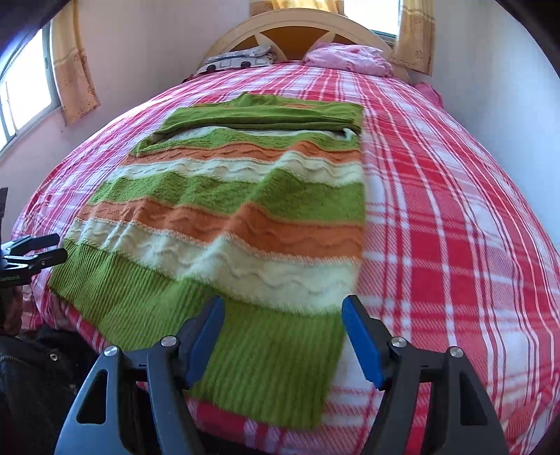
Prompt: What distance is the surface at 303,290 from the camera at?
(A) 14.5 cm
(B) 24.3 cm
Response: A

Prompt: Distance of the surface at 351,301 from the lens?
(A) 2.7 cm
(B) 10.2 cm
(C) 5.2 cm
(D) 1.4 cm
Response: B

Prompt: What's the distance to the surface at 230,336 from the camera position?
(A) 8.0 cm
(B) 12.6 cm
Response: B

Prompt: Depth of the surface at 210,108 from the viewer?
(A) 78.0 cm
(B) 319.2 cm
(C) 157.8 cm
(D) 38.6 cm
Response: D

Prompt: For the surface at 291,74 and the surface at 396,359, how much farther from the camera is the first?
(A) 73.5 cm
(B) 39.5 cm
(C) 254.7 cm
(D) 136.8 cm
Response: A

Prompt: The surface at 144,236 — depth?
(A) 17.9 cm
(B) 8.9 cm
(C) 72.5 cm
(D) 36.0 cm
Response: A

